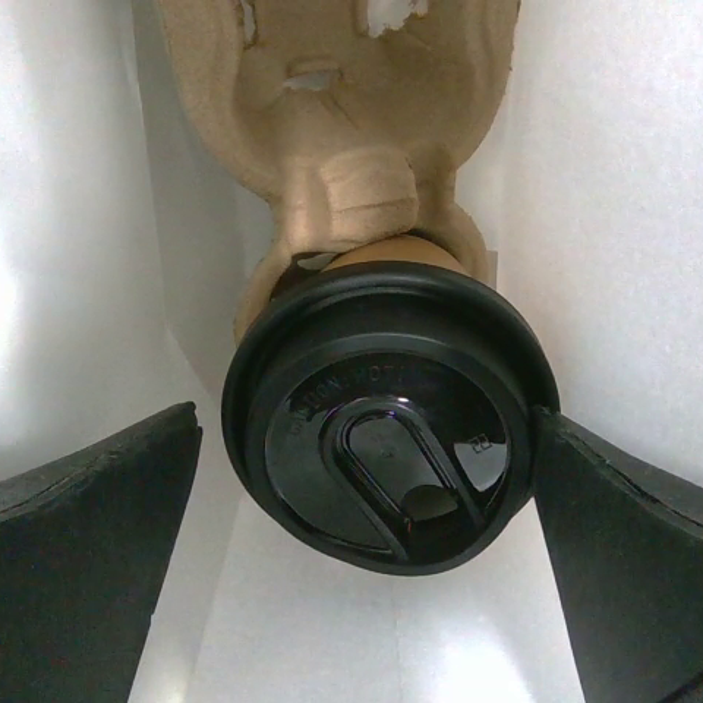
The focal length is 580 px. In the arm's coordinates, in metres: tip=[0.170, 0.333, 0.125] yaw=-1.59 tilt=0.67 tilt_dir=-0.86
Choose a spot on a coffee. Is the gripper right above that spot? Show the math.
Coffee: pixel (390, 440)
Where the gripper would land: (358, 419)
Offset right in the picture ≈ -0.004 m
Offset up in the picture ≈ 0.009 m, after correcting for the viewing angle (in raw pixels, the point is below the landing spot)
Picture right, in the arm's axes = (cos(yaw), sin(yaw)) = (cos(-1.59), sin(-1.59)) = (-0.019, -1.000)
Picture up, in the arm's axes = (-sin(yaw), cos(yaw)) = (1.000, -0.019)
Move = offset right · picture right + offset up · picture up = -0.004 · (-0.019, -1.000) + 0.009 · (1.000, -0.019) = (0.009, 0.004) m
Target = tip + move = (0.170, 0.333) + (0.009, 0.004) = (0.179, 0.337) m
Length of the move = √(0.009² + 0.004²) = 0.010 m
Lined up (within 0.02 m)? 0.010 < 0.02, so yes
